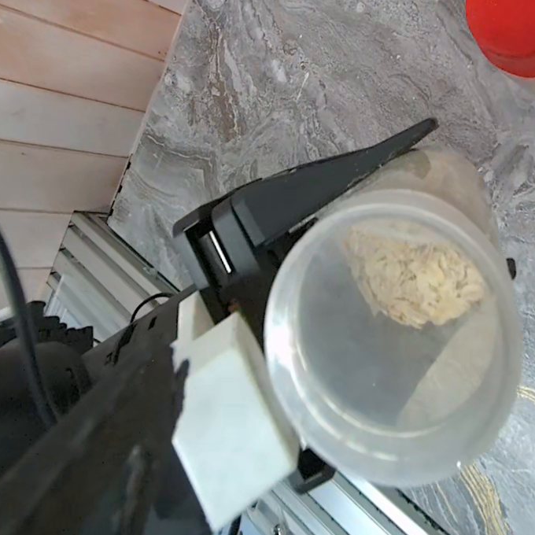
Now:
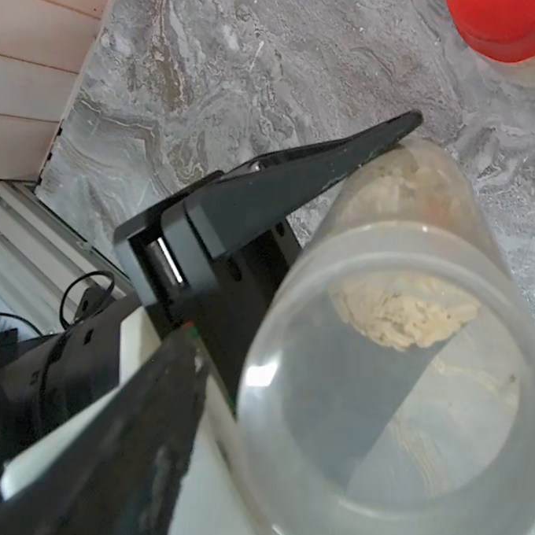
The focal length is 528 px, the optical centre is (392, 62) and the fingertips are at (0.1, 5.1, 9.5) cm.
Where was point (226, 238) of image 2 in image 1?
[266, 229]
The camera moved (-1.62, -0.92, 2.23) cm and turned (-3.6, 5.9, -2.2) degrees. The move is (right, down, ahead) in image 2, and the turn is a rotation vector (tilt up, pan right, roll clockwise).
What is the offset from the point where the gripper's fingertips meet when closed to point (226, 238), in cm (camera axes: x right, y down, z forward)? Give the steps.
Match in image 1: (266, 229)
Lens distortion: small
With the camera's turn undone = (266, 229) rotated by (3.6, -5.9, 2.2) degrees = (204, 192)
Shift in y = 192 - 238 = -46 px
Pixels from centre = 192 - 62 = 130 px
Depth = (focal length · move down - pixels from centre · move ahead) / shift = (528 · (-0.92) - 130 · 2.23) / (-46) = (-485.76 - 289.9) / (-46) = -775.66 / (-46) = 16.9 cm
Right of the camera ≈ -5.3 cm
Down from the camera ≈ 5.3 cm
From the fingertips = (right, down, depth) - fingertips = (-5.3, 5.3, 16.9) - (0.1, 5.1, 9.5) = (-5.4, 0.2, 7.4) cm
If I closed now, would that point be between the fingertips? no
